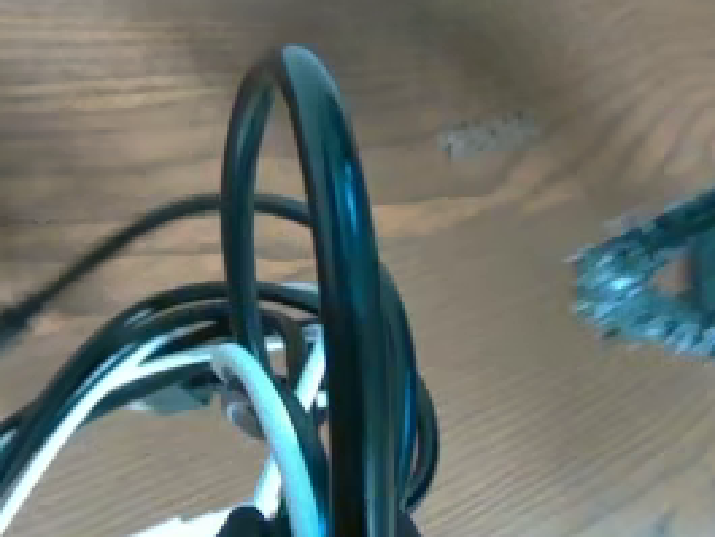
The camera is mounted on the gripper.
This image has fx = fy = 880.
> Checking: how far is the point at <93, 263> from my camera right now? A rough figure will do.
12 inches.
> Checking: how far is the point at <109, 120> from my camera right now? A rough figure will do.
13 inches.
> Checking: how far is the point at <516, 462> from my camera right now? A rough figure will do.
17 inches.
> Checking: how far is the point at <443, 241> from my camera right now? A rough figure will do.
17 inches.
> Checking: how far is the point at <630, 165> from my camera right now? A rough figure will do.
22 inches.
